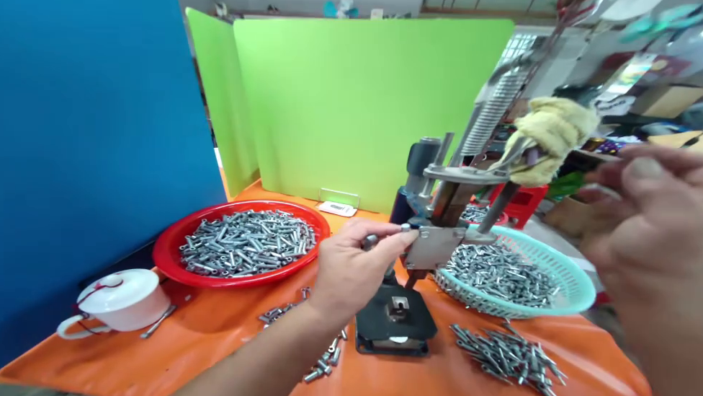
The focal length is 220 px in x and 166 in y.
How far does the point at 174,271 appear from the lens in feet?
1.176

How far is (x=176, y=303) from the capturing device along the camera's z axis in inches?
15.13

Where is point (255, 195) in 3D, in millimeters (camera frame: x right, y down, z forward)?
(-359, -9, 824)

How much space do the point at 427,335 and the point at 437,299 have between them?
111mm

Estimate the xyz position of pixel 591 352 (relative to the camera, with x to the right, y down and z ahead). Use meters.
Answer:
(0.413, 0.353, 0.381)

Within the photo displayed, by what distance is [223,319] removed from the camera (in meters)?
0.361

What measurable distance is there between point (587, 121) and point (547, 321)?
0.485 m

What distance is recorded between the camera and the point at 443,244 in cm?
25.4

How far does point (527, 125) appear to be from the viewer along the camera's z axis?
207 millimetres

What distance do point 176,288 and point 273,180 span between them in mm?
523

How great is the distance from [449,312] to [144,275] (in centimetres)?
54.2

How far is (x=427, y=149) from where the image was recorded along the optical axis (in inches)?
11.96

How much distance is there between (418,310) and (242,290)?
0.338 m

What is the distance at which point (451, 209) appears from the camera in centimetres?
22.9

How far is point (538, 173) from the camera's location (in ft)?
0.719

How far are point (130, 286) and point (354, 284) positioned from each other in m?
0.373

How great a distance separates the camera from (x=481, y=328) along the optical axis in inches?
15.48

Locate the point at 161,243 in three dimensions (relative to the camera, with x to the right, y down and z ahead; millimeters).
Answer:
(-364, 117, 403)
